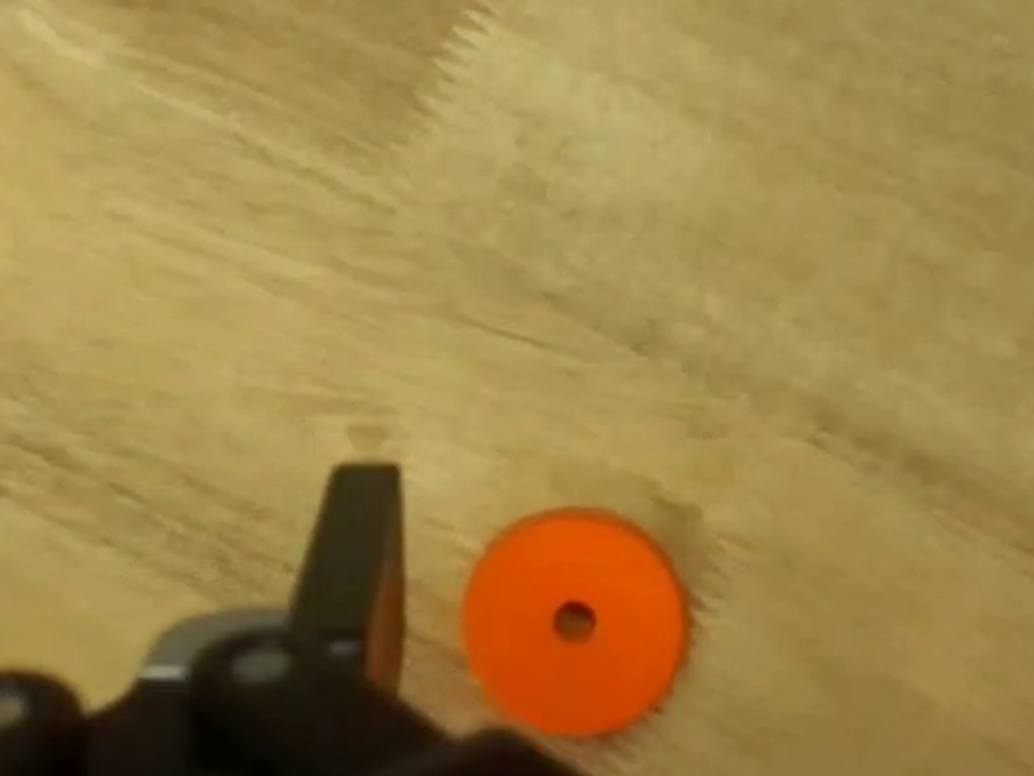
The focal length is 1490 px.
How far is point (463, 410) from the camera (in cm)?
25.4
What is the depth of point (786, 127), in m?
0.250
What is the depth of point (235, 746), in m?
0.106
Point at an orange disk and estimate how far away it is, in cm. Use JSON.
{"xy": [579, 620], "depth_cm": 25.0}
